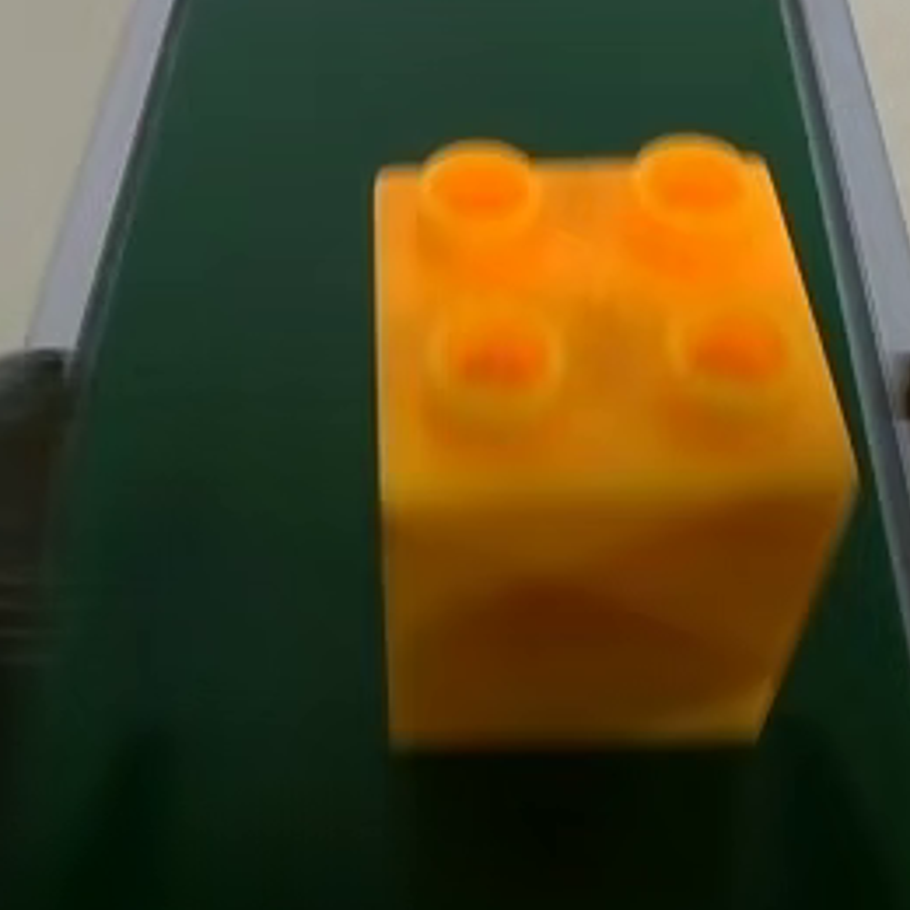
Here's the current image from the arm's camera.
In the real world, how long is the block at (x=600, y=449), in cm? About 4.3 centimetres.
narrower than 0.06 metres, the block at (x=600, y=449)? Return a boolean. true
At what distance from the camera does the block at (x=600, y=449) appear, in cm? Approximately 8.6 centimetres.
